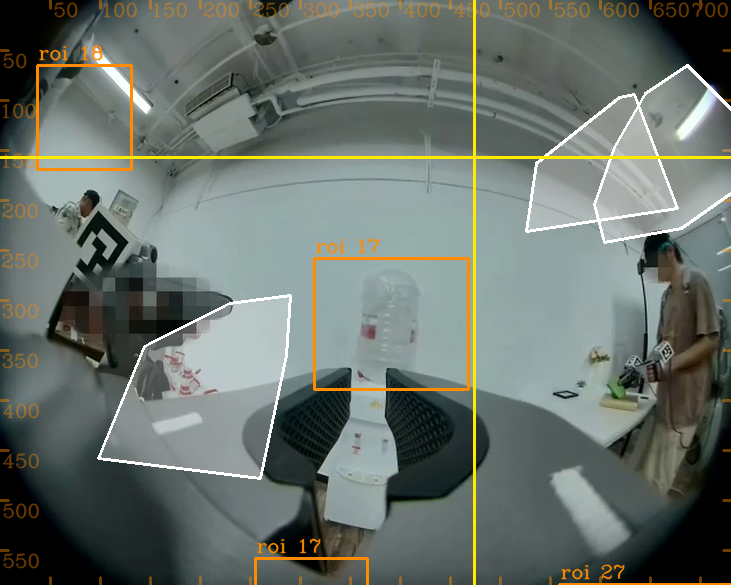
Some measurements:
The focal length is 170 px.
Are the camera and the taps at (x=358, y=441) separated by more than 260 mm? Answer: Yes
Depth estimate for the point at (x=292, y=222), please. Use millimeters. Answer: 1155 mm
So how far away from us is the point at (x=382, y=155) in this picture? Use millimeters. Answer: 1169 mm
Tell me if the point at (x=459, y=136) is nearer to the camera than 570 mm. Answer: No
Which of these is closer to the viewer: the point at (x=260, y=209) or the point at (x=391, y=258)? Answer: The point at (x=391, y=258)
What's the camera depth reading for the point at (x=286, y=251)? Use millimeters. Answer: 1107 mm
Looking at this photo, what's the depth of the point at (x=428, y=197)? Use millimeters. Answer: 1016 mm
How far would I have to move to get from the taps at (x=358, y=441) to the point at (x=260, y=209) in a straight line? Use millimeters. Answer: 1639 mm
